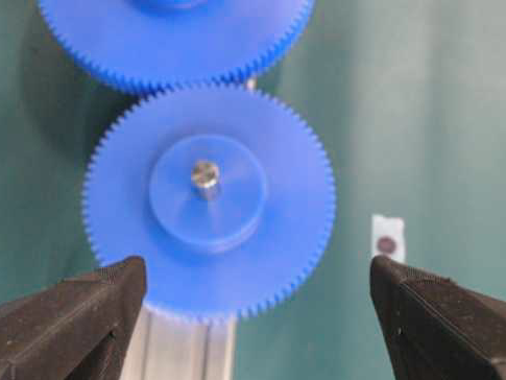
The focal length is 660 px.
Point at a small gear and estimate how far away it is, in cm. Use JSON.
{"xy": [139, 46], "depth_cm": 34.2}
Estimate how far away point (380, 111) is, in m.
0.392
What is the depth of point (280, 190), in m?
0.318
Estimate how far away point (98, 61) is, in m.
0.342
